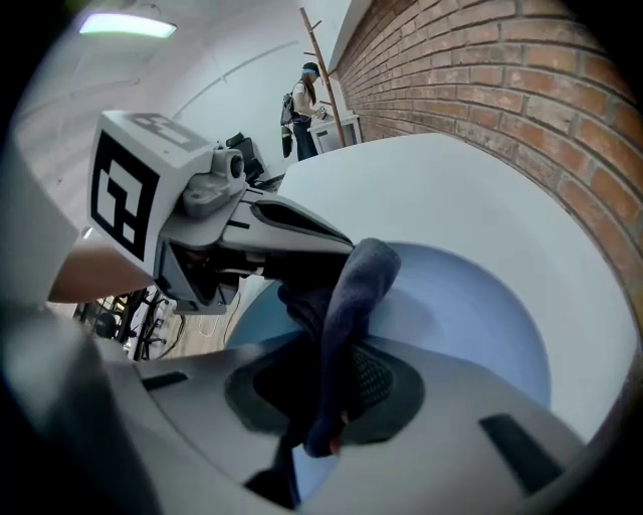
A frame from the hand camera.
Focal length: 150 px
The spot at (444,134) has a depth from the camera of 15 inches.
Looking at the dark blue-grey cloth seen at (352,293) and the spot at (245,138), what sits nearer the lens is the dark blue-grey cloth seen at (352,293).
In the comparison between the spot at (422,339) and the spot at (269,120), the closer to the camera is the spot at (422,339).
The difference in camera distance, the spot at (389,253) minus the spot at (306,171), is -12 inches.
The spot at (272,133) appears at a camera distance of 81 inches.
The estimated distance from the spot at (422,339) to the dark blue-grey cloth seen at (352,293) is 3 inches.
